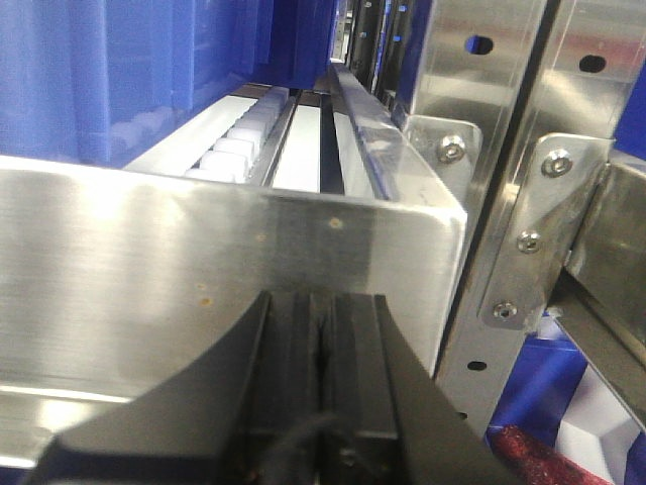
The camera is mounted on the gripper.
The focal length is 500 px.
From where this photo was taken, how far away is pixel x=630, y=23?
235 mm
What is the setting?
It looks like an industrial area with metal framing and blue plastic containers or panels.
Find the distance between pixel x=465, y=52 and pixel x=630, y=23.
81 mm
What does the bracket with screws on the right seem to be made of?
Bare metal, probably steel
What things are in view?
A shiny metal ledge, metal brackets with screws, blue plastic panels or bins, a row of white pieces, a red speckled item at the lower right, and dark gripper fingers.
